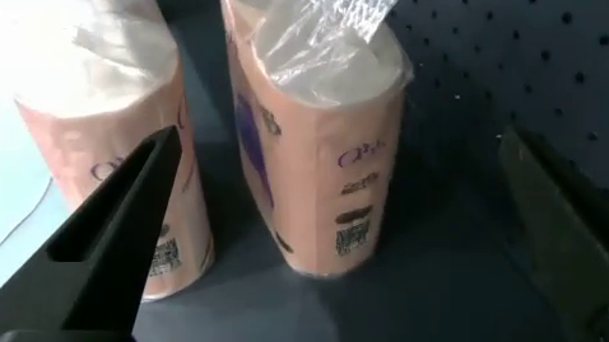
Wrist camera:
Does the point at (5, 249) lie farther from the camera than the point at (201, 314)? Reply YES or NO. YES.
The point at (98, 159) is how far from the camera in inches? 7.6
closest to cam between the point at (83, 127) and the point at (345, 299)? point at (83, 127)
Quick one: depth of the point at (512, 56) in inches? 11.3
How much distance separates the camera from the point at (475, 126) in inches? 12.9
